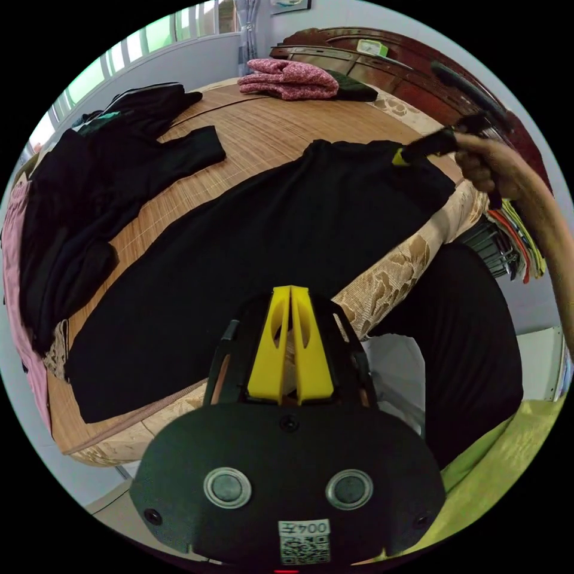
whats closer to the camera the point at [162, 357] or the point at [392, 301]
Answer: the point at [162, 357]
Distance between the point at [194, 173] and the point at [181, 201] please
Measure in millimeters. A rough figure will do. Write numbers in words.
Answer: ninety-nine millimetres
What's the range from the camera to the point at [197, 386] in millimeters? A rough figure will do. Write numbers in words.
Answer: two hundred one millimetres
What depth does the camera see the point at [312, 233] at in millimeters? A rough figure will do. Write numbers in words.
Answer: two hundred sixty-four millimetres
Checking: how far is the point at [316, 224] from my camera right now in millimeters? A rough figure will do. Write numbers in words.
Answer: two hundred sixty-eight millimetres
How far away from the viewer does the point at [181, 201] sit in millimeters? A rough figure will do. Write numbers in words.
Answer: two hundred eighty-nine millimetres
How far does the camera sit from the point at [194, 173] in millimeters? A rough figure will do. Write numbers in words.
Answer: three hundred fourteen millimetres
